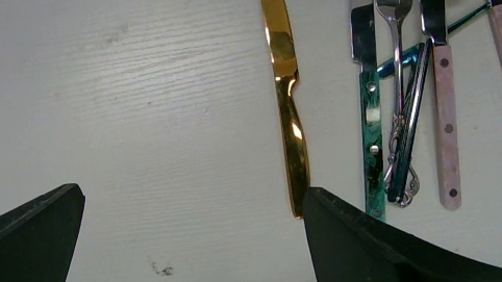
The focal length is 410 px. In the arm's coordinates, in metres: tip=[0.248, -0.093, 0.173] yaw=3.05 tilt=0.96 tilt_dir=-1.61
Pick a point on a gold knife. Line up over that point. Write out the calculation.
Gold knife: at (277, 22)
Spot straight below the gripper: (216, 186)
Offset right in the picture ≈ 0.046 m
Offset up in the picture ≈ 0.124 m
Picture right, in the arm's axes = (cos(yaw), sin(yaw)) = (cos(3.05), sin(3.05)) = (-0.996, 0.091)
Picture up, in the arm's axes = (-sin(yaw), cos(yaw)) = (-0.091, -0.996)
Move = offset right × picture right + offset up × picture up = 0.046 × (-0.996, 0.091) + 0.124 × (-0.091, -0.996) = (-0.057, -0.119) m
Target = tip + move = (0.248, -0.093) + (-0.057, -0.119) = (0.191, -0.212) m
Distance to move = √((-0.057)² + (-0.119)²) = 0.132 m
Lined up already (within 0.02 m)? 0.132 ≥ 0.02, so no
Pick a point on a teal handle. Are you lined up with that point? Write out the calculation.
Teal handle: at (370, 81)
Spot straight below the gripper: (216, 186)
Offset right in the picture ≈ 0.112 m
Offset up in the picture ≈ 0.077 m
Picture right, in the arm's axes = (cos(yaw), sin(yaw)) = (cos(3.05), sin(3.05)) = (-0.996, 0.091)
Picture up, in the arm's axes = (-sin(yaw), cos(yaw)) = (-0.091, -0.996)
Move = offset right × picture right + offset up × picture up = 0.112 × (-0.996, 0.091) + 0.077 × (-0.091, -0.996) = (-0.119, -0.067) m
Target = tip + move = (0.248, -0.093) + (-0.119, -0.067) = (0.129, -0.160) m
Distance to move = √((-0.119)² + (-0.067)²) = 0.137 m
Lined up (within 0.02 m)? 0.137 ≥ 0.02, so no
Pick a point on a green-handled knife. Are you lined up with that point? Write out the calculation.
Green-handled knife: at (362, 31)
Spot straight below the gripper: (216, 186)
Offset right in the picture ≈ 0.108 m
Offset up in the picture ≈ 0.114 m
Picture right, in the arm's axes = (cos(yaw), sin(yaw)) = (cos(3.05), sin(3.05)) = (-0.996, 0.091)
Picture up, in the arm's axes = (-sin(yaw), cos(yaw)) = (-0.091, -0.996)
Move = offset right × picture right + offset up × picture up = 0.108 × (-0.996, 0.091) + 0.114 × (-0.091, -0.996) = (-0.118, -0.104) m
Target = tip + move = (0.248, -0.093) + (-0.118, -0.104) = (0.130, -0.197) m
Distance to move = √((-0.118)² + (-0.104)²) = 0.157 m
Lined up (within 0.02 m)? 0.157 ≥ 0.02, so no
